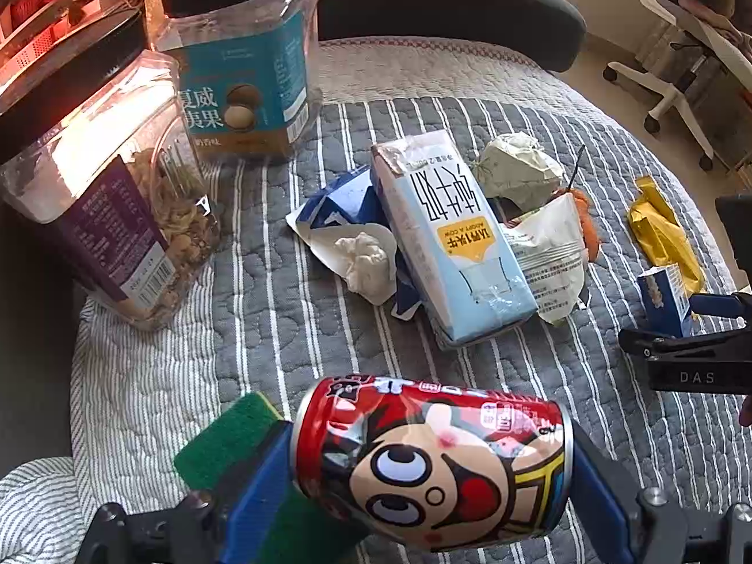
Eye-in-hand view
<question>Width of the light blue carton greater than 4 cm?</question>
<answer>yes</answer>
<question>Which is closest to the camera between the light blue carton and the yellow wrapper at 652,219?</question>
<answer>light blue carton</answer>
<question>The yellow wrapper at 652,219 from the red drink can at 435,466, distance? (in cm)</question>
<answer>31.8</answer>
